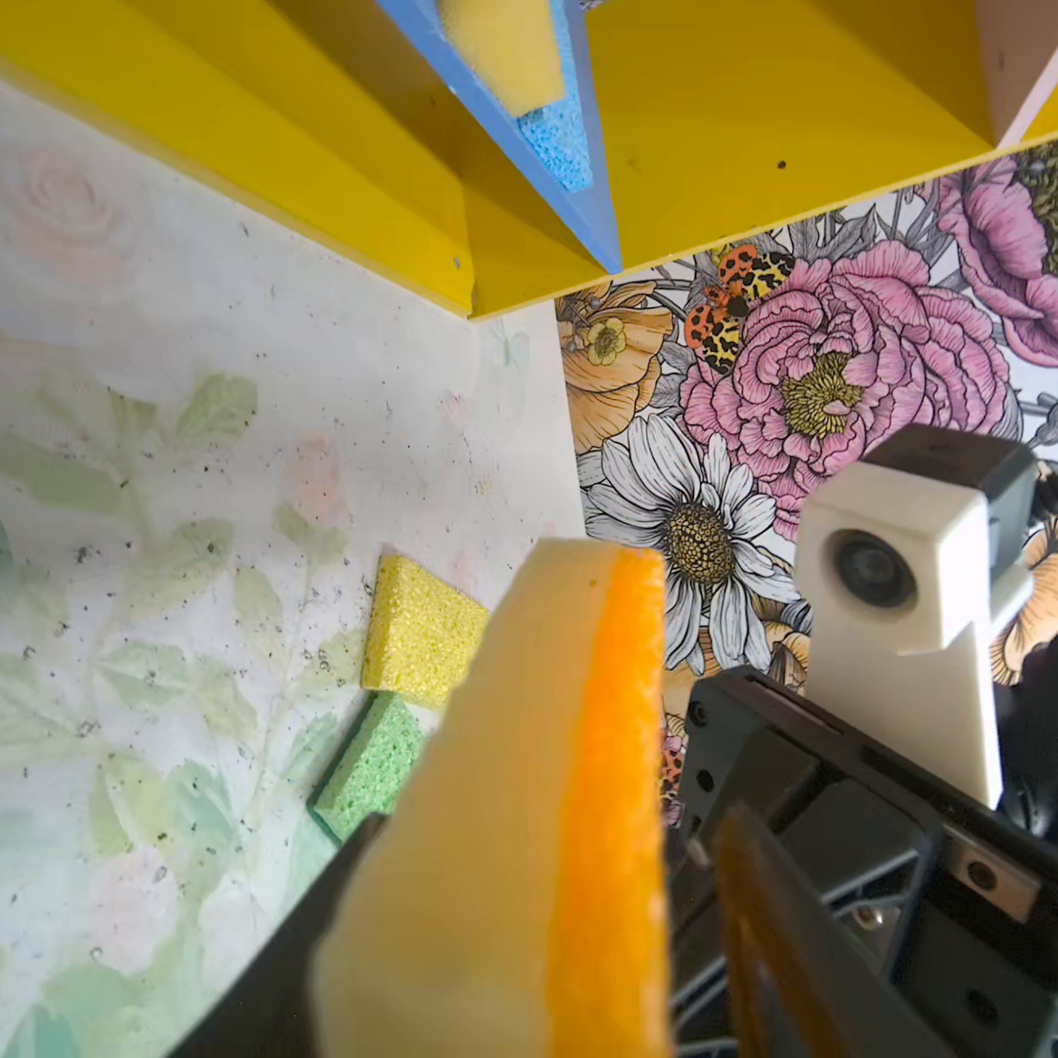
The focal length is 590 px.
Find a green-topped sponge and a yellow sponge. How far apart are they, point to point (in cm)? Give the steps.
Green-topped sponge: pixel (379, 755), depth ≈ 32.0 cm
Yellow sponge: pixel (426, 619), depth ≈ 38.1 cm
Offset in the image plane ≈ 5.9 cm
Depth offset = 38.1 − 32.0 = 6.1 cm
Total distance = √(offset in the image plane² + depth offset²) = √(5.9² + 6.1²) = 8.5 cm
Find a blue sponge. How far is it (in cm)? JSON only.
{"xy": [549, 126], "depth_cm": 30.2}
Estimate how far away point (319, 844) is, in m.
0.298
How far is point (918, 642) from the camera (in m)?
0.127
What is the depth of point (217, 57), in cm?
29.3
